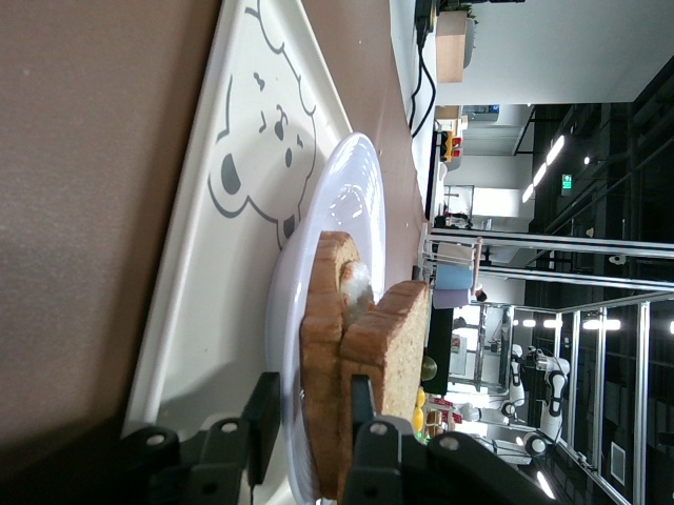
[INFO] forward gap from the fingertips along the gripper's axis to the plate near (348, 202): 0.120 metres.
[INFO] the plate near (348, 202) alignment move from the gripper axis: Right by 0.015 metres, up by 0.089 metres.
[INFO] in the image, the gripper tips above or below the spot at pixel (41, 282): Below.
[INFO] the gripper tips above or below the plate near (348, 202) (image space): Below.
